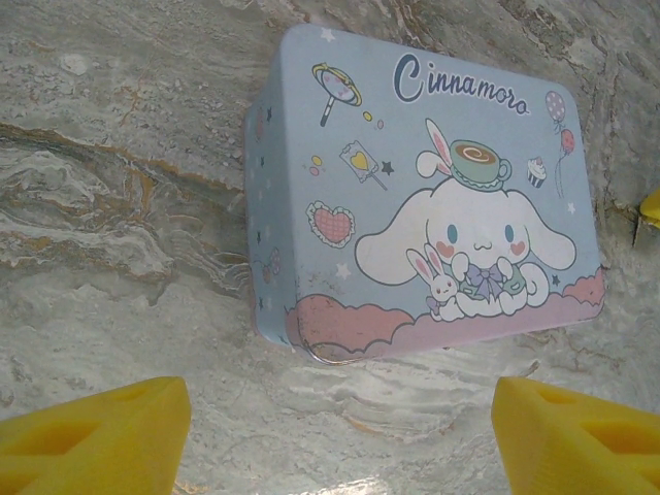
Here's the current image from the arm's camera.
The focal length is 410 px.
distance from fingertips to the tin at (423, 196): 0.100 metres.
